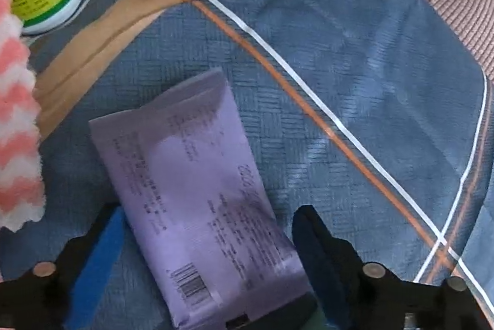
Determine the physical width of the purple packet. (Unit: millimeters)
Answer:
My estimate is 54 mm.
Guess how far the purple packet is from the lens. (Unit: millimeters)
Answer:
The purple packet sits about 115 mm away.
